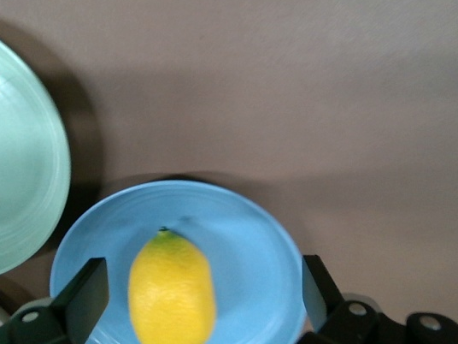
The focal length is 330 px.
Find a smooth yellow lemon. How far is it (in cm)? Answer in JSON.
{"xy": [172, 289], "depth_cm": 21.4}
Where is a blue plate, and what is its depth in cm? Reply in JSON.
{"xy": [243, 233], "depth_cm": 26.0}
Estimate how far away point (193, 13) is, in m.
0.23
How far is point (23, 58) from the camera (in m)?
0.24
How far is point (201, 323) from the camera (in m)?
0.22
